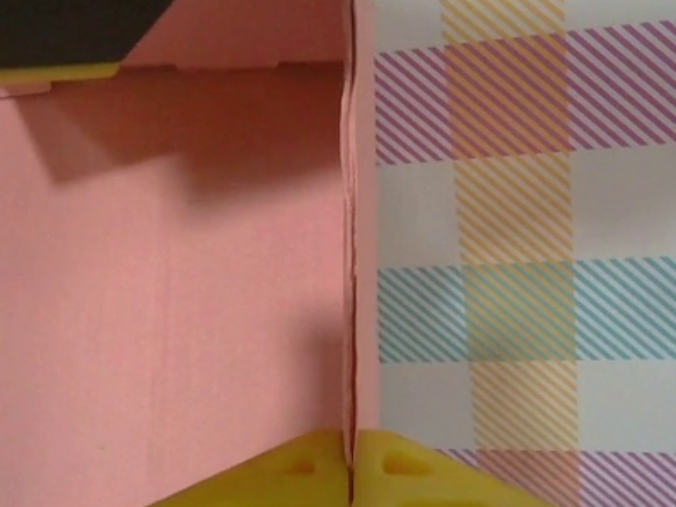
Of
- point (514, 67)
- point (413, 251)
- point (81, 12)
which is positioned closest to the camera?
point (81, 12)

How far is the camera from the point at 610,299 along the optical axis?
0.53 metres

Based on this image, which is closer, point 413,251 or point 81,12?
point 81,12

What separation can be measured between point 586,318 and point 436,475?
0.50m

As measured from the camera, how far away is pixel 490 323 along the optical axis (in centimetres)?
56.0

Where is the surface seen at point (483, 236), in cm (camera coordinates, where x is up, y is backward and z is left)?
(1.4, -53.6, -11.7)

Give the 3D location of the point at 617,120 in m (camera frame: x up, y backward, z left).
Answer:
(0.098, -0.485, -0.205)

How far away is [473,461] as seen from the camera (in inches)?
23.95

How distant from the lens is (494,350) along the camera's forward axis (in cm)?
56.8

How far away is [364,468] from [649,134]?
476 mm

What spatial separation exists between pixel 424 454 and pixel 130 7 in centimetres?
6.5

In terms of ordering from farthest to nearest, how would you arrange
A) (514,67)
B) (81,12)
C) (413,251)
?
1. (413,251)
2. (514,67)
3. (81,12)

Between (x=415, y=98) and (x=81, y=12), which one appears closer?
(x=81, y=12)

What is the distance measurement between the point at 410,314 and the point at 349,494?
502 millimetres

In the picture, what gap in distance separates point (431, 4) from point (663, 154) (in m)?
0.20

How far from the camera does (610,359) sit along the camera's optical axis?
0.55 m

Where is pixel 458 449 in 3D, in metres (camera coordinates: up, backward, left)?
(-0.175, -0.608, -0.108)

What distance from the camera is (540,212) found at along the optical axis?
1.707ft

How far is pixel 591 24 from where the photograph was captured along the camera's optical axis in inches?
18.38

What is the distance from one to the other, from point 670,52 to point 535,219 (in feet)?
0.50

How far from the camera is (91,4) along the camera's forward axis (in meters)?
0.08

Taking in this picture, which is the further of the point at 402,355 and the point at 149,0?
the point at 402,355

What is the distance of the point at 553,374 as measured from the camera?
0.56 metres
